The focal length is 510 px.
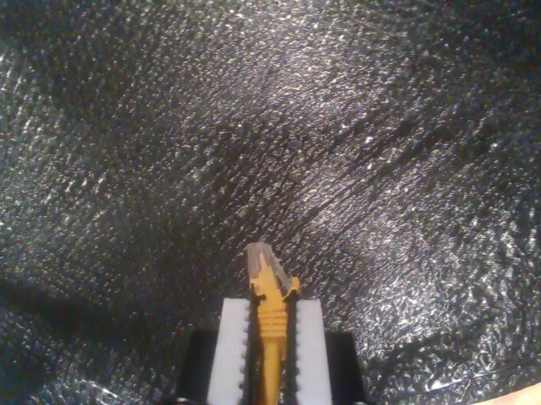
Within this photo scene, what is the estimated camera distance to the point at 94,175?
1.098 feet

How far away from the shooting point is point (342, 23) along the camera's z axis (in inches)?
12.72

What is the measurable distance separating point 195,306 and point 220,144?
0.343 feet

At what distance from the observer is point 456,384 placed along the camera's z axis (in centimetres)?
31.4

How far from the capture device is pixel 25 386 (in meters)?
0.336

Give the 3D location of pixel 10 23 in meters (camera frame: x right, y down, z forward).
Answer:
(-0.173, -0.116, 0.337)

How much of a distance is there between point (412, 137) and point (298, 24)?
10.0 centimetres

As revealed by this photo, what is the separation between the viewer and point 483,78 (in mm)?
317

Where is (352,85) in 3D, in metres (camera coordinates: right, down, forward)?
(0.048, -0.072, 0.323)

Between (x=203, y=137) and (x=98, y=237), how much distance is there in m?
0.094

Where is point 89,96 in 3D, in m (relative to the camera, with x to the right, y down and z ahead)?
(-0.121, -0.067, 0.334)

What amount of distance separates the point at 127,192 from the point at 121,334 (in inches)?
3.59

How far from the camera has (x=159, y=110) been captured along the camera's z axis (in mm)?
331

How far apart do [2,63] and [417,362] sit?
12.80 inches

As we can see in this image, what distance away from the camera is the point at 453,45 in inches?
12.53

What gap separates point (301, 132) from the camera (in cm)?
32.5

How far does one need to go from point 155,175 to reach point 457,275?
0.199 m

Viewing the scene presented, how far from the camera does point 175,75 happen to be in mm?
330
